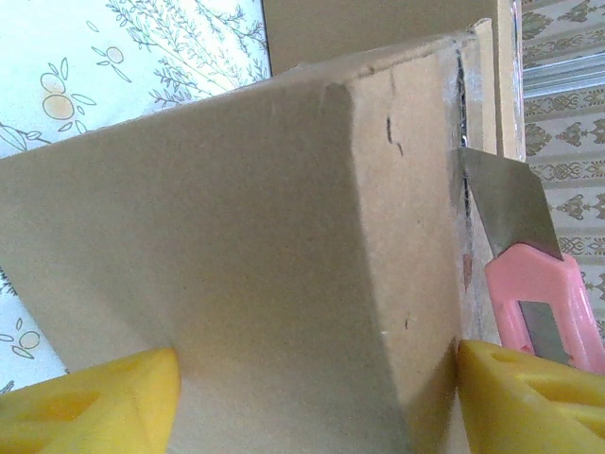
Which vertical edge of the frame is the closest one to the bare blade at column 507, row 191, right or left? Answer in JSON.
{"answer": "right"}
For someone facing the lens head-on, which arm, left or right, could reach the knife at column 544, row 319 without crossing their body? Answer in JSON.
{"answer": "left"}
